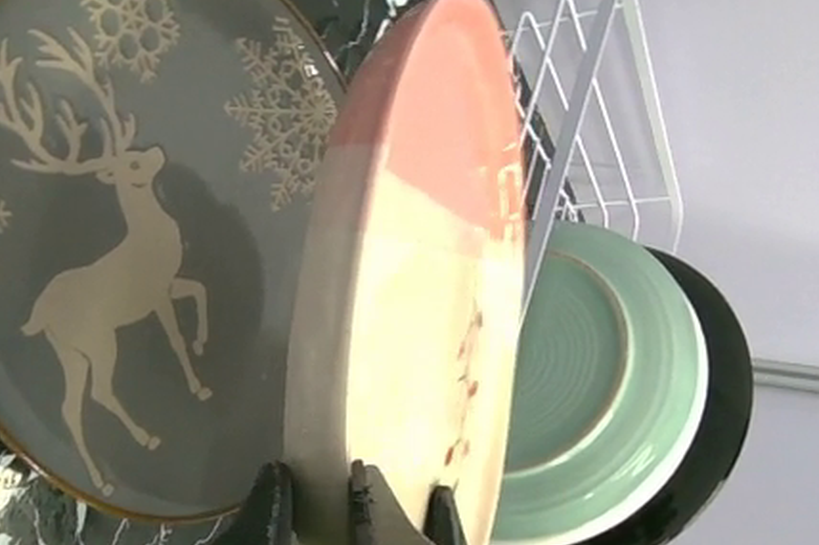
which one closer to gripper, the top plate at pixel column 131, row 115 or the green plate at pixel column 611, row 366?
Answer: top plate
